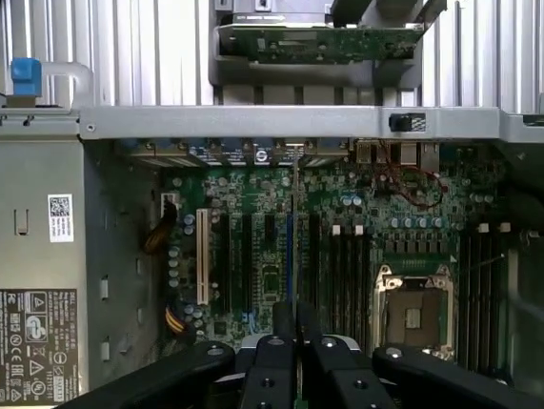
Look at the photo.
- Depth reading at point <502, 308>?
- 36.4 cm
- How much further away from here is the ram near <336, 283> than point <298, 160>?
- 6.5 cm
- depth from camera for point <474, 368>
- 36.3 cm
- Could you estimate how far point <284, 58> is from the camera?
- 33.7 cm
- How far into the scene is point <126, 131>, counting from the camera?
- 19.5 cm
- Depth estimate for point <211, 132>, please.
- 19.7 cm
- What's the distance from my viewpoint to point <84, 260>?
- 20.1 cm
